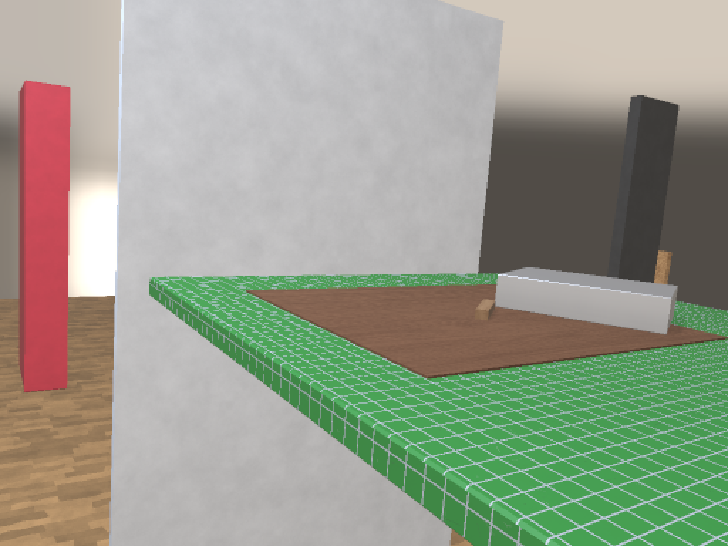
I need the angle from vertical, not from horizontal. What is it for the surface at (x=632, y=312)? 0 deg.
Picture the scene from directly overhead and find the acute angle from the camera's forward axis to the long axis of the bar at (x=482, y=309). 18 deg.
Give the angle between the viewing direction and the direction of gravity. 82 deg.
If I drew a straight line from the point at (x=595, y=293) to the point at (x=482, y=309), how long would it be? 14.9 cm.
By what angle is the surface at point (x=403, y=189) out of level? 90 deg.
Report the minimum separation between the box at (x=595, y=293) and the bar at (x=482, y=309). 2.3 cm.
